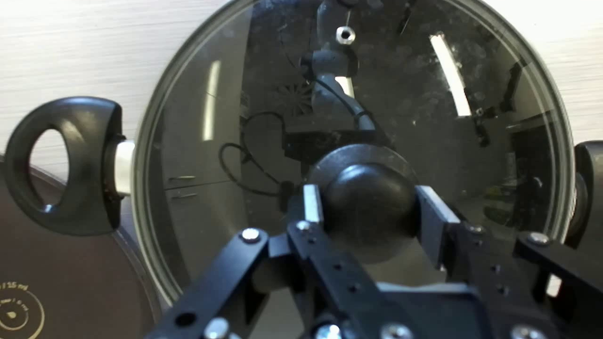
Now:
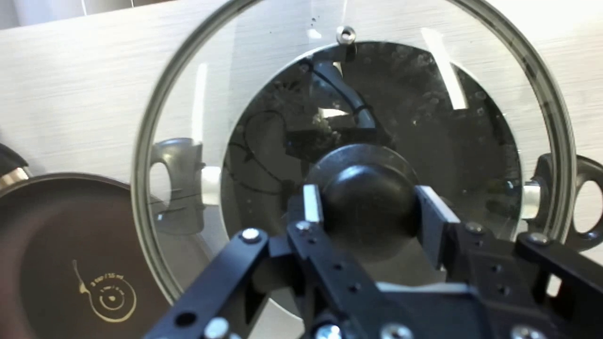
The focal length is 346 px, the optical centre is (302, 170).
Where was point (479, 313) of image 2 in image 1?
on the gripper
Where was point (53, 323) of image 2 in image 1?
out of view
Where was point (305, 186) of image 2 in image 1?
moved
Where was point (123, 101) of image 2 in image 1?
[31, 55]
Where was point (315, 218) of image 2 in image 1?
moved
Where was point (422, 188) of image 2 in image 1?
moved
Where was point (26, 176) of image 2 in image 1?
out of view
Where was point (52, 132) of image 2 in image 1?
out of view
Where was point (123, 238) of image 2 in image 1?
[29, 237]
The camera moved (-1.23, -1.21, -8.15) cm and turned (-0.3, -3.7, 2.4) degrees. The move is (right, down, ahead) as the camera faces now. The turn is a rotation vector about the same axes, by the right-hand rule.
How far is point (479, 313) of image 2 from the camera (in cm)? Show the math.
In image 1: it moves with the camera, so can't triangulate
Depth by eye ~ 8.5 cm
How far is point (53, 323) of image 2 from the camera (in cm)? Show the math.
In image 1: out of view, so can't triangulate
Depth by eye ~ 43.6 cm
